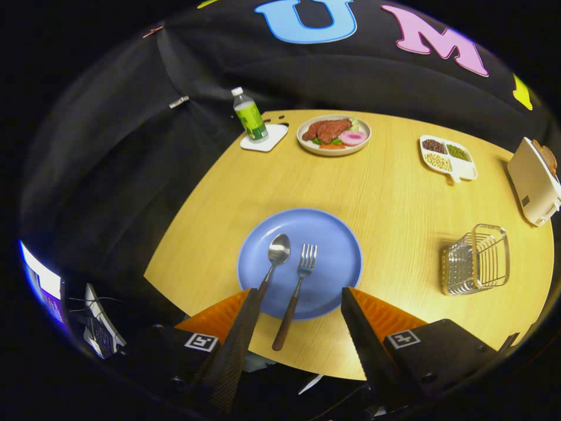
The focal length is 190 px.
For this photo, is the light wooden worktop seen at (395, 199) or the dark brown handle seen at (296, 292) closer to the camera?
the dark brown handle

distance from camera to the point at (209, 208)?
47.7 centimetres

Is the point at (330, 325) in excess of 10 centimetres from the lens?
yes

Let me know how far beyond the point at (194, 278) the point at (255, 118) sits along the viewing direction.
15.4 centimetres

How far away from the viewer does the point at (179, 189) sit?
84.8 centimetres

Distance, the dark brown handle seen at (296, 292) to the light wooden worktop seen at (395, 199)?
27.7 centimetres

